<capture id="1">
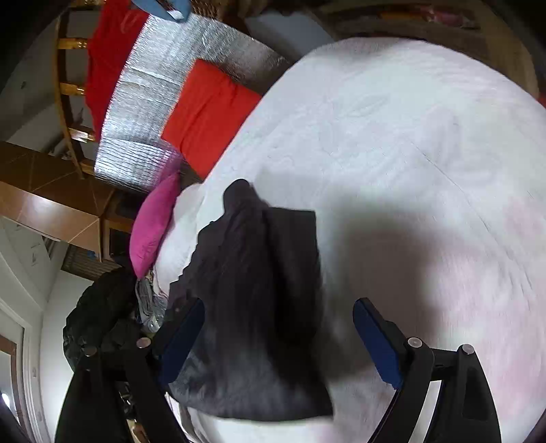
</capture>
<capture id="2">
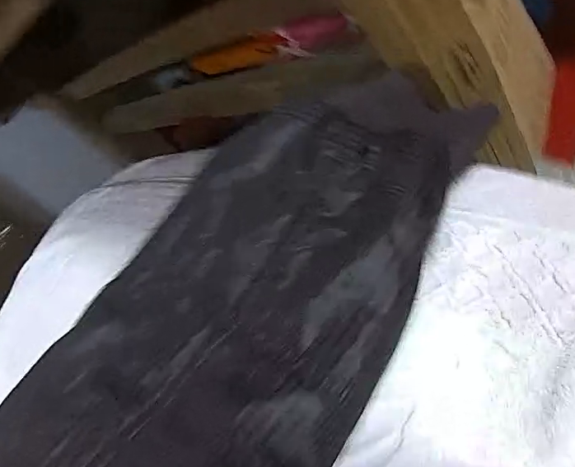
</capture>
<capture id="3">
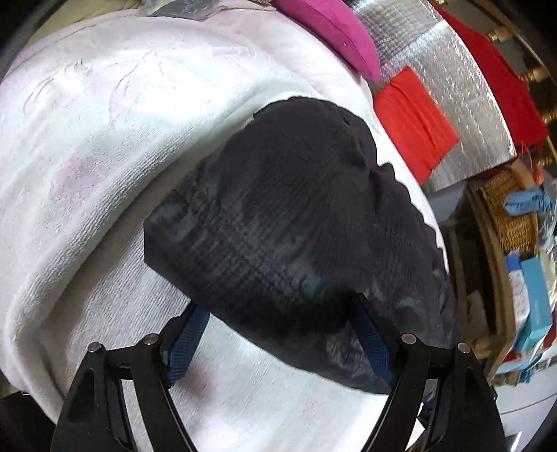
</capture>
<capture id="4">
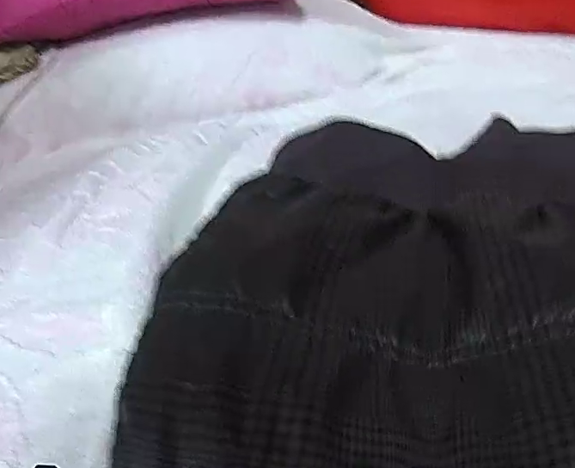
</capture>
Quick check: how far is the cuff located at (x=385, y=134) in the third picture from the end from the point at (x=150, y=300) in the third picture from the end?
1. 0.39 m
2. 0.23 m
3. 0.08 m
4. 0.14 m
4.
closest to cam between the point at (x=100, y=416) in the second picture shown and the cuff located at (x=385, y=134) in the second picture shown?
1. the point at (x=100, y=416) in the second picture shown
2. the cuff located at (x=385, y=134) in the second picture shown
1.
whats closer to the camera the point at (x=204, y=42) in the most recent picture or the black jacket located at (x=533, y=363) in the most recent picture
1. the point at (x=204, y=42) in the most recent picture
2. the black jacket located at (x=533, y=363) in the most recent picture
2.
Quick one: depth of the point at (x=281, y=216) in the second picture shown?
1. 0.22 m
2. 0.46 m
1.
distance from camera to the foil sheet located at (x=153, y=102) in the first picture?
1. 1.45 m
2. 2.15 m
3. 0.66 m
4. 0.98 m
3.
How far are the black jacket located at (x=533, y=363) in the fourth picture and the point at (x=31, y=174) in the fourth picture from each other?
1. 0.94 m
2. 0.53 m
2.
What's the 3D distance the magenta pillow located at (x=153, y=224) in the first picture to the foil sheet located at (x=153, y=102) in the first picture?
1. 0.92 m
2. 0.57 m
2.
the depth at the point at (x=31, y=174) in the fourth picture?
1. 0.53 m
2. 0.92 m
1.
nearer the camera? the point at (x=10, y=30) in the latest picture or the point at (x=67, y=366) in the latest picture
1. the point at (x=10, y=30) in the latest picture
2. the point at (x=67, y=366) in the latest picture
2.
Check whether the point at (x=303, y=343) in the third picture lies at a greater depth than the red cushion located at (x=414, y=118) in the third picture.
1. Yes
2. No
2.
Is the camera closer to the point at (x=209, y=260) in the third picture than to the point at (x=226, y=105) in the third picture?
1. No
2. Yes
2.
